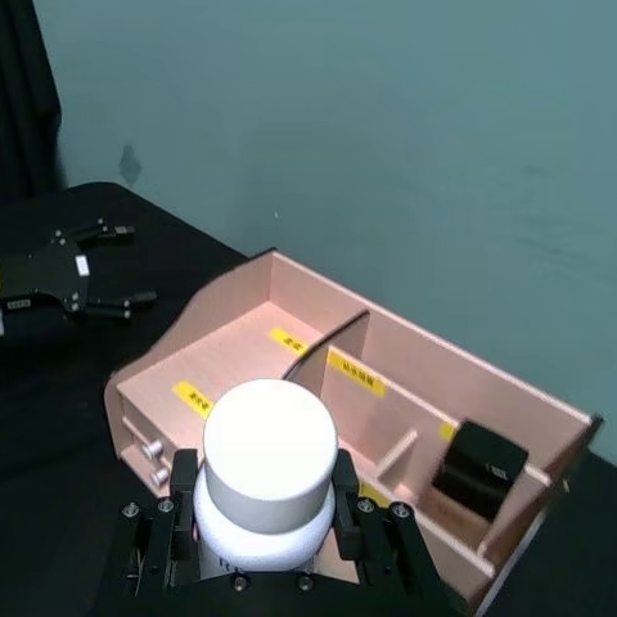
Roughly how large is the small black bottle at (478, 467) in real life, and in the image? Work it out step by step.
Actual size ~ 4.6 cm
Edge pixels: (459, 503), (497, 435)
Size in pixels = sqrt((497 - 459)**2 + (503 - 435)**2) = 78 px
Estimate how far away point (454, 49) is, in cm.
41.3
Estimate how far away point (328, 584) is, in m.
0.104
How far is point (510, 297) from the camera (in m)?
0.464
